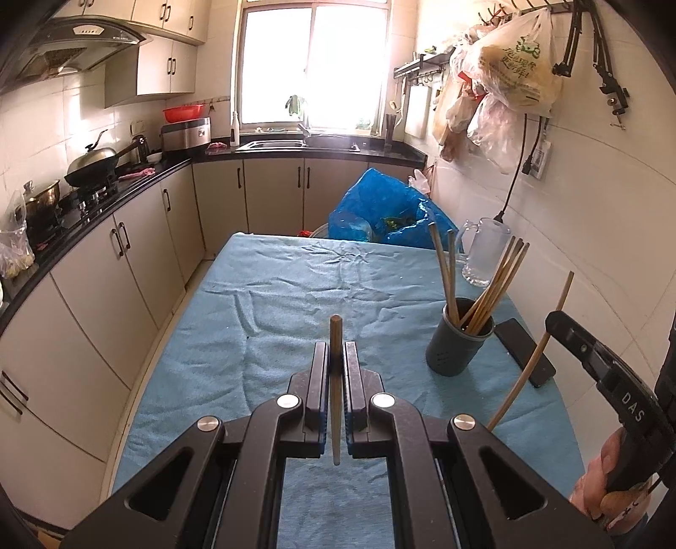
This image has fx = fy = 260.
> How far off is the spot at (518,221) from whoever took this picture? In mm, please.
approx. 622 millimetres
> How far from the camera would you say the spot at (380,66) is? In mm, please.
approx. 1430 millimetres
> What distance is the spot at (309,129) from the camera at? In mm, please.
approx. 1632 millimetres
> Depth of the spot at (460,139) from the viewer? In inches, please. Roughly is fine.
approx. 35 inches
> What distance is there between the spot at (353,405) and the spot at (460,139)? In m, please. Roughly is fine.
approx. 1.15 metres
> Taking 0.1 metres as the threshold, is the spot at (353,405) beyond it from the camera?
no
